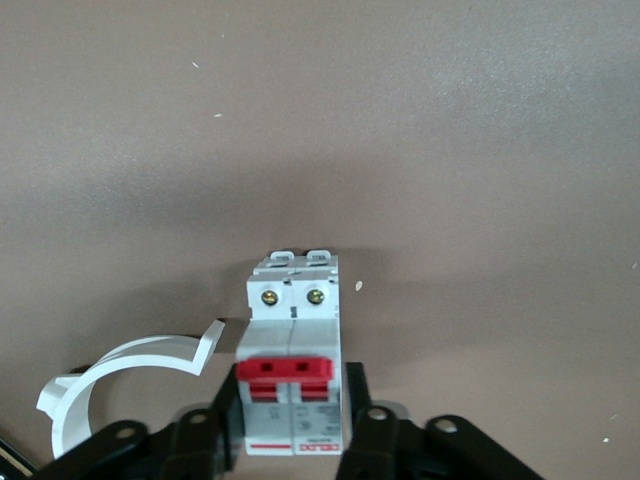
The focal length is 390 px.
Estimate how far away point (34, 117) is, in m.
0.180
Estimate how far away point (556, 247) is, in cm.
18.1
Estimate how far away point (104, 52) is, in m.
0.171
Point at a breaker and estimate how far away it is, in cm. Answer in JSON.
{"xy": [287, 354], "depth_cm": 13.4}
